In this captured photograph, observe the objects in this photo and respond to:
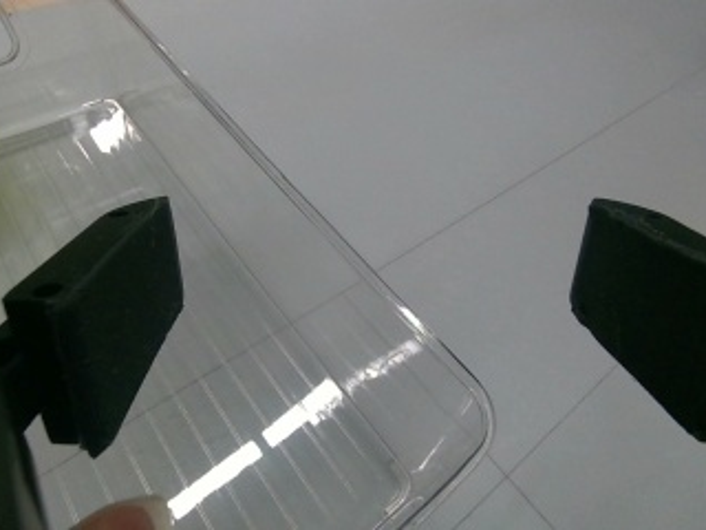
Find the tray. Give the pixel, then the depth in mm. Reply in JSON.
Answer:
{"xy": [243, 332], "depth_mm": 184}

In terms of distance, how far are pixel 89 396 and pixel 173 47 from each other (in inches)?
11.26

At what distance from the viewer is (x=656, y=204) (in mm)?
253

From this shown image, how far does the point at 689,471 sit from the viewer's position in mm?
170

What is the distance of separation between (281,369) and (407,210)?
10.0 cm

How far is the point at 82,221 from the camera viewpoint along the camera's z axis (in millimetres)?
207

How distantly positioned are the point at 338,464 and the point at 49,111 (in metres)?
0.234

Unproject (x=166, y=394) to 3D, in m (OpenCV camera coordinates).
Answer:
(-0.065, 0.045, 0.166)

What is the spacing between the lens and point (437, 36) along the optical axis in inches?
13.12

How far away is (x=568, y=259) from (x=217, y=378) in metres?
0.163

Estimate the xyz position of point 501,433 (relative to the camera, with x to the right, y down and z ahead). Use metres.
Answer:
(0.053, 0.060, 0.171)

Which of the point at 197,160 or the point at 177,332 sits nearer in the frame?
the point at 177,332

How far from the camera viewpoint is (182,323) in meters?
0.183

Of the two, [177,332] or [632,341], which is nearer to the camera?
[632,341]

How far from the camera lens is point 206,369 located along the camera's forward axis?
173 mm

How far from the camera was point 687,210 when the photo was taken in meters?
0.251

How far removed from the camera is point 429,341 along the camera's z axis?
190mm
